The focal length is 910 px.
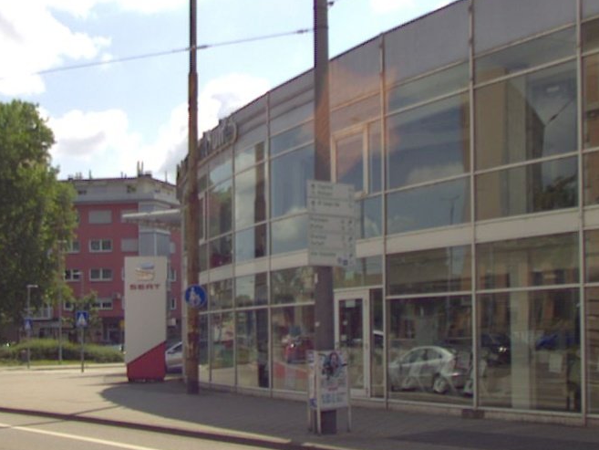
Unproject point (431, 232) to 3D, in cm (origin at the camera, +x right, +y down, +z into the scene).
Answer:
(233, 15, 1711)

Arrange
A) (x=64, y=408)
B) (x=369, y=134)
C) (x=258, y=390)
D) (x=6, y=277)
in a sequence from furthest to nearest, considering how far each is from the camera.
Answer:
(x=6, y=277) → (x=258, y=390) → (x=64, y=408) → (x=369, y=134)

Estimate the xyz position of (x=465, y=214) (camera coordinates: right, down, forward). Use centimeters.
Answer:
(281, -13, 1655)

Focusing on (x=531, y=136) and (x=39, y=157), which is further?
(x=39, y=157)

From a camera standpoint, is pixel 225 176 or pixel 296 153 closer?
pixel 296 153

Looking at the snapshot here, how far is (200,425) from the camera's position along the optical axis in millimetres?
15793

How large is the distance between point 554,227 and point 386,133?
433 centimetres

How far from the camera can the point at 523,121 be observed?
17.1m

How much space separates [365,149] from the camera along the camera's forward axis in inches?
740

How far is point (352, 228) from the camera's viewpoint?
47.2ft

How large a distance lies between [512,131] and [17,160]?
5213 centimetres

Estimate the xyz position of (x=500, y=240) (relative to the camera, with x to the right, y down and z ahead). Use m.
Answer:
(3.28, 0.28, 15.87)

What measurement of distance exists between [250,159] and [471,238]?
9.52 metres

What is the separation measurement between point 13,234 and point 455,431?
56.1 m

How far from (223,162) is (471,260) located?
8871 millimetres

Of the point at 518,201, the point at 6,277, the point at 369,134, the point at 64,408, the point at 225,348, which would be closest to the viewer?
the point at 518,201

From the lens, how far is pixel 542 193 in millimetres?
17950

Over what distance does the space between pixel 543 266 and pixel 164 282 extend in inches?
780

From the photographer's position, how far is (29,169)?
69397 mm

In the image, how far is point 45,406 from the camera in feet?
68.8

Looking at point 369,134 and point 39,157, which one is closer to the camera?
point 369,134

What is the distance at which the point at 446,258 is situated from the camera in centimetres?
1795

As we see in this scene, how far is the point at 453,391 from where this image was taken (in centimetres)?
1772
